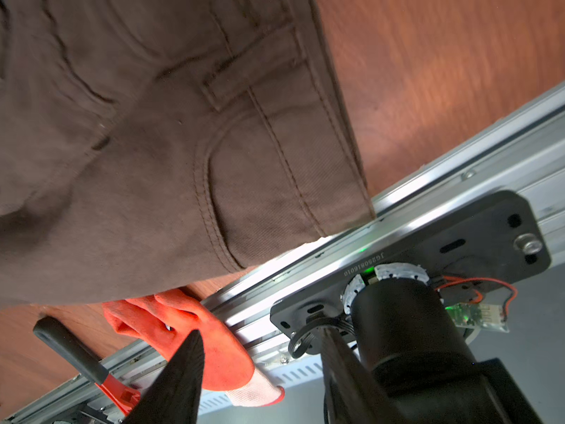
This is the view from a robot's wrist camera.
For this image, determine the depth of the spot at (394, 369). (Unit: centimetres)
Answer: Roughly 13.6 centimetres from the viewpoint.
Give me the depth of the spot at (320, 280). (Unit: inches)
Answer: It's roughly 7.7 inches from the lens.
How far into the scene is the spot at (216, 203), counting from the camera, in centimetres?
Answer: It's about 15.9 centimetres away.
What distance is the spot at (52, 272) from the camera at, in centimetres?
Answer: Its depth is about 16.2 centimetres.
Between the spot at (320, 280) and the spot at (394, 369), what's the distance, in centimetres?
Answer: My estimate is 7.3 centimetres.
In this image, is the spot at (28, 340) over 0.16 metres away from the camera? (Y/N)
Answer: Y
